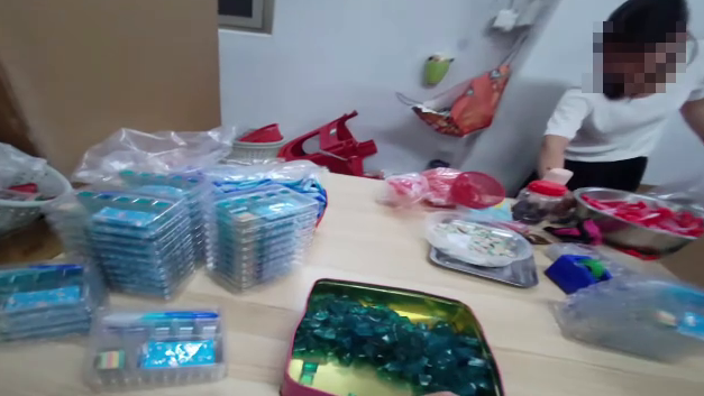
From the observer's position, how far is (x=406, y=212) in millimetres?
1010

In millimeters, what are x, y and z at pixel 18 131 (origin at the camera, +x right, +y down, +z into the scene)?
(-560, -155, 561)

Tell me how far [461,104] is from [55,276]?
178.9cm

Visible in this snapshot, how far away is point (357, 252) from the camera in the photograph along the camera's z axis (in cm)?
72.7

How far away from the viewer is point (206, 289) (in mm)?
517

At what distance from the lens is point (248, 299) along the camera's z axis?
507 mm

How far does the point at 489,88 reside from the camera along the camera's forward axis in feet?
5.95

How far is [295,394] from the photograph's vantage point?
1.100ft

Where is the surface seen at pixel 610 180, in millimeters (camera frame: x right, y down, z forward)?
(1107, -61, 1853)

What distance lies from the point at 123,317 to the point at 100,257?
0.13m

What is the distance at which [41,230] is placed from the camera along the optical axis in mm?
485

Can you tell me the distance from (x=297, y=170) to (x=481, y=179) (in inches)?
21.35

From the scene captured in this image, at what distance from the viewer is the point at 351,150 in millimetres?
1813

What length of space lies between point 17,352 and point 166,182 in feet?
1.21

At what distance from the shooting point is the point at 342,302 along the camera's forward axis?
504 mm

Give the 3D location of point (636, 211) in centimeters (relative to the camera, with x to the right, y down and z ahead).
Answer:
(80.0, 7.4, 119.5)

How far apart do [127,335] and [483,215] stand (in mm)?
897
